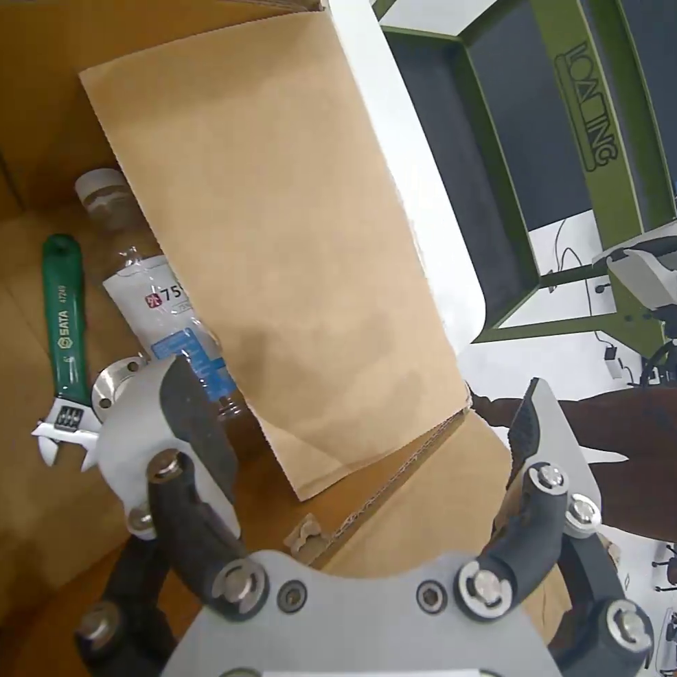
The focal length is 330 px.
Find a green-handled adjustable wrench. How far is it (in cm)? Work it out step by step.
Position in the image: (71, 421)
Endpoints: (65, 441), (76, 242)
Apparent span = √((76 - 65)² + (441 - 242)²) = 199 px
Physical span ≈ 13.0 cm
Distance from the camera = focal length · physical span / apparent span = 330 · 13.0 / 199 = 21.6 cm
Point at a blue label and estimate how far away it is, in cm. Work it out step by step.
Position in the image: (211, 373)
Endpoints: (166, 337), (228, 395)
Apparent span = √((228 - 166)² + (395 - 337)²) = 85 px
Physical span ≈ 4.9 cm
Distance from the camera = focal length · physical span / apparent span = 330 · 4.9 / 85 = 19.0 cm
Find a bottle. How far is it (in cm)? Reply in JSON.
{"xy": [141, 283], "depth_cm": 18.2}
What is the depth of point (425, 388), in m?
0.193
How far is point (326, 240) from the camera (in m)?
0.162
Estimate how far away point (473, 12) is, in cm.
165.2
